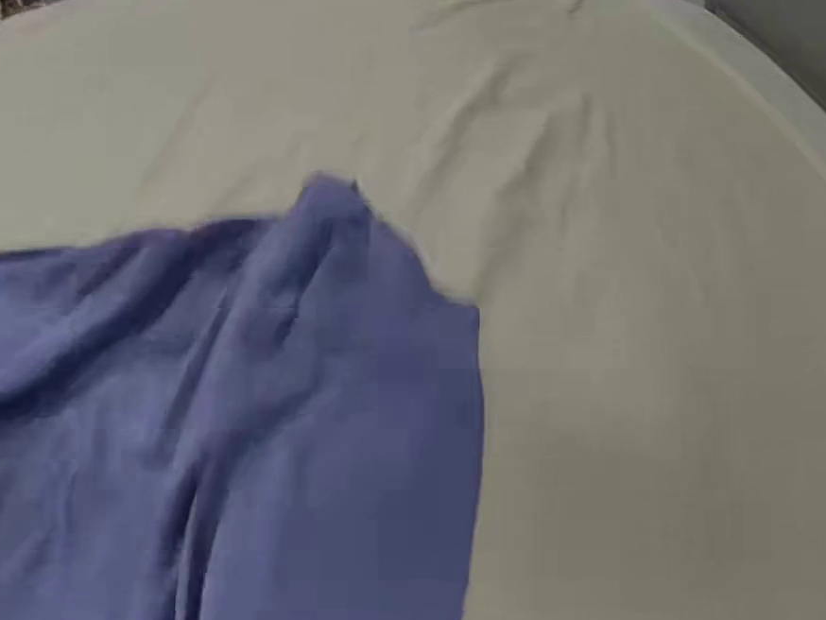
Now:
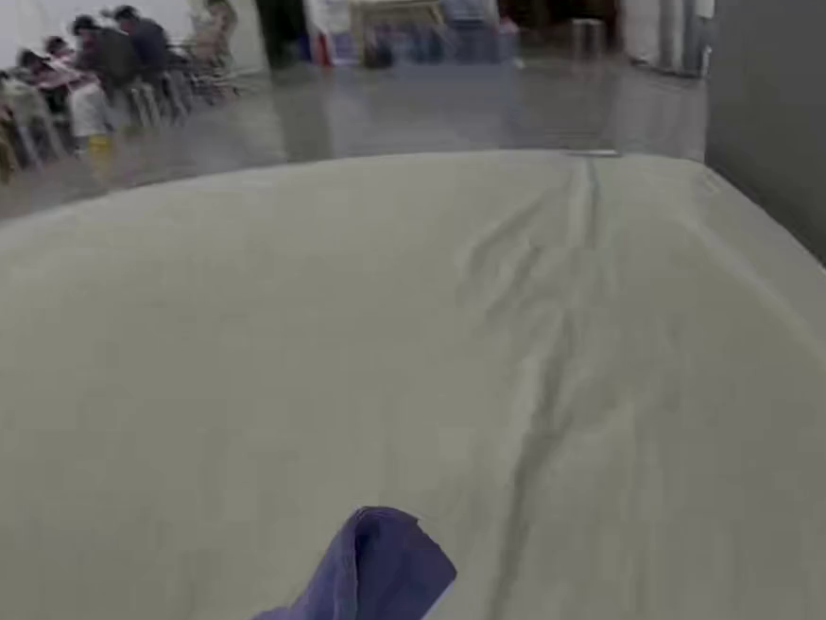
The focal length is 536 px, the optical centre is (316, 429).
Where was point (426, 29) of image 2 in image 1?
out of view
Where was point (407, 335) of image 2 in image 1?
[375, 49]
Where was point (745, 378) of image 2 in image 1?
[700, 118]
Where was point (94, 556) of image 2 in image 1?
[58, 183]
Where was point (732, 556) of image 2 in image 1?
[668, 207]
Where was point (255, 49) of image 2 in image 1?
out of view
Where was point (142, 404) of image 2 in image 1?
[123, 95]
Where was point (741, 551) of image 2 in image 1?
[678, 206]
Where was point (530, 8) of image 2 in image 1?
out of view
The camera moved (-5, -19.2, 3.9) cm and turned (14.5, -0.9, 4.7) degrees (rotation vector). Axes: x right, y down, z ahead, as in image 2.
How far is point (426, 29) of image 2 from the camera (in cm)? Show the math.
In image 1: out of view, so can't triangulate
Depth by eye ≈ 465.1 cm
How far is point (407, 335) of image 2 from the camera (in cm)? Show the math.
In image 1: (375, 49)
Lens distortion: too large to triangulate
Depth by eye ≈ 55.1 cm
